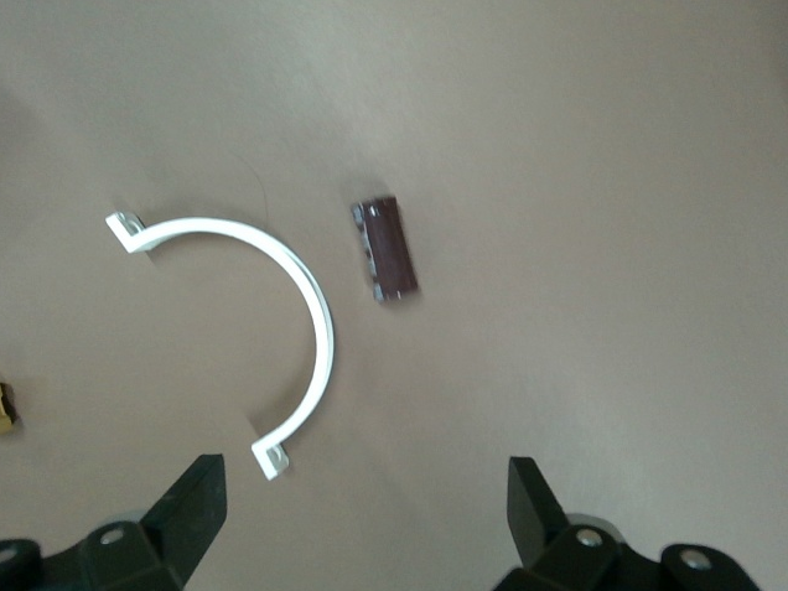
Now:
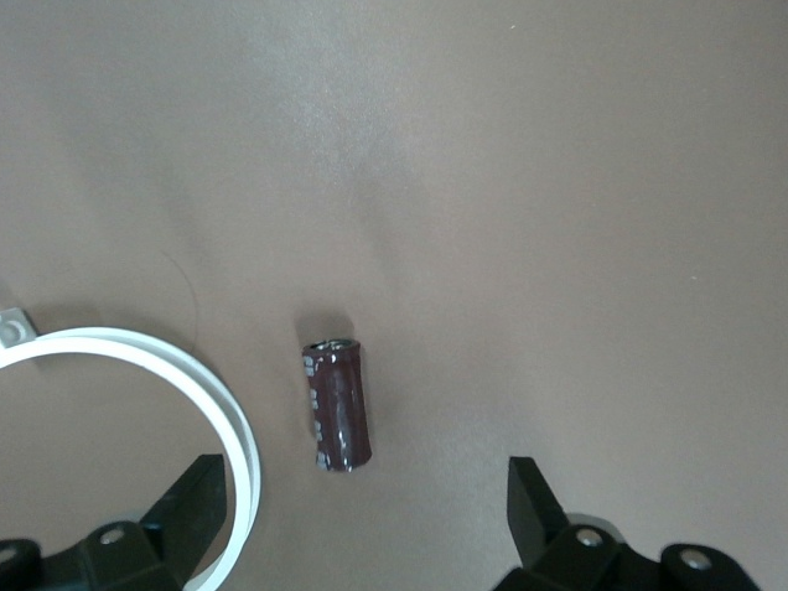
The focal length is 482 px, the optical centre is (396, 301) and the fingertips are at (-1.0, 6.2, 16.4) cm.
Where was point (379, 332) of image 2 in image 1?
[411, 194]
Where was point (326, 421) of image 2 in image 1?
[377, 259]
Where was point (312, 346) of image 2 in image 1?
[358, 202]
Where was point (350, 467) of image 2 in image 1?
[401, 294]
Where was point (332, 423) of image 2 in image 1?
[382, 259]
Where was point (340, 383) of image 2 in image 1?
[384, 227]
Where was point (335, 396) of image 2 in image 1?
[382, 237]
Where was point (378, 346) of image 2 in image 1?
[411, 203]
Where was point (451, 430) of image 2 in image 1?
[482, 264]
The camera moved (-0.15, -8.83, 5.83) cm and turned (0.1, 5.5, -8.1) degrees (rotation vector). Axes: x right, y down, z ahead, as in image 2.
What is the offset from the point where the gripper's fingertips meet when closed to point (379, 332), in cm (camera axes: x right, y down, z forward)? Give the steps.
Match in image 1: (411, 194)
Lens distortion: small
With the camera's turn undone = (411, 194) rotated by (-0.1, -5.5, 8.1) degrees = (380, 195)
Shift in y = 195 - 332 = -137 px
Pixels from centre = 195 - 301 = -106 px
Depth = (focal length * move down - pixels from centre * move ahead) / shift = (482 * (-8.83) - (-106) * 5.83) / (-137) = (-4256.06 - (-617.98)) / (-137) = -3638.08 / (-137) = 26.6 cm
Right of the camera = (x - centre x) * depth / focal length = (379 - 396) * 26.6 / 482 = -0.9 cm
Down from the camera = (y - centre y) * depth / focal length = (332 - 301) * 26.6 / 482 = 1.7 cm
From the fingertips = (right, down, depth) - fingertips = (-0.9, 1.7, 26.6) - (-1.0, 6.2, 16.4) = (0.1, -4.5, 10.2) cm
Between the fingers? no
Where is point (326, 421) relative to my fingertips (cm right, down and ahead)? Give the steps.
Match in image 1: (377, 259)
Lens distortion: small
With the camera's turn undone = (377, 259) rotated by (-0.1, -5.5, 8.1) degrees = (337, 254)
Shift in y = 254 - 421 = -167 px
Pixels from centre = 254 - 301 = -47 px
Depth = (focal length * move down - pixels from centre * move ahead) / shift = (482 * (-8.83) - (-47) * 5.83) / (-167) = (-4256.06 - (-274.01)) / (-167) = -3982.05 / (-167) = 23.8 cm
Right of the camera = (x - centre x) * depth / focal length = (326 - 396) * 23.8 / 482 = -3.5 cm
Down from the camera = (y - centre y) * depth / focal length = (421 - 301) * 23.8 / 482 = 5.9 cm
From the fingertips = (right, down, depth) - fingertips = (-3.5, 5.9, 23.8) - (-1.0, 6.2, 16.4) = (-2.5, -0.3, 7.4) cm
Between the fingers? no
